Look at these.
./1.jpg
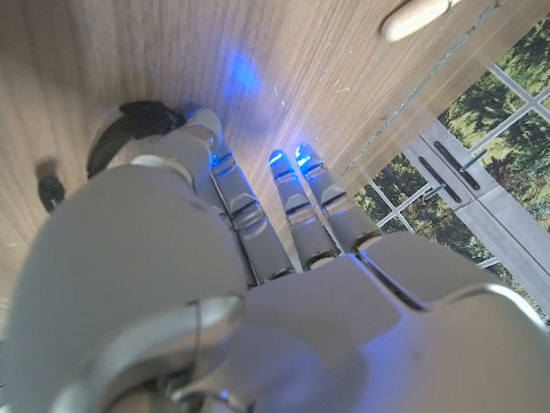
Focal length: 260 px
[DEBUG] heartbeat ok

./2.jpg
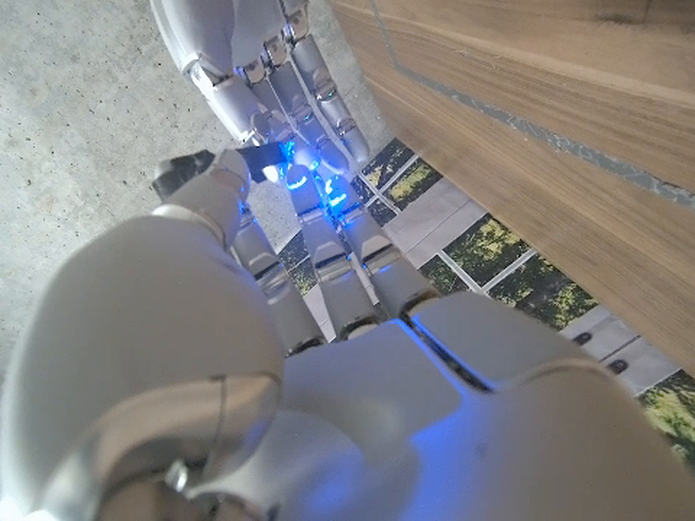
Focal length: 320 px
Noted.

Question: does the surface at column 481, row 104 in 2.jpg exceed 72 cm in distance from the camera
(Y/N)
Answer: N

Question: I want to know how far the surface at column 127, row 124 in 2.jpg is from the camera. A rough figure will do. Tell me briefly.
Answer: Its depth is about 66 cm.

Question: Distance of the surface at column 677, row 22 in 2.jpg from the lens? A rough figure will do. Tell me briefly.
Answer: That's 21 cm.

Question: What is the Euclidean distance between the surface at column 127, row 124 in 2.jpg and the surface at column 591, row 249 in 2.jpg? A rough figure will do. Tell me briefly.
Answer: 85 cm

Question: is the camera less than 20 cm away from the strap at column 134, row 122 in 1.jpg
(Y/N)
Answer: Y

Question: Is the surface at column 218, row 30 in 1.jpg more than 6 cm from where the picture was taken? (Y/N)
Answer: Y

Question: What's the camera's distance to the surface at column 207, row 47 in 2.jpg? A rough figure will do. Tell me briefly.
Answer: 16 cm, roughly.

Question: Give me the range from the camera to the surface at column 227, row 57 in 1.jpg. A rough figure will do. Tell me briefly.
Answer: 11 cm from the camera.

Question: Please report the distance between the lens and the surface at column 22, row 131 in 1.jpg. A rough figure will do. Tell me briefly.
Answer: The depth is 8 cm.

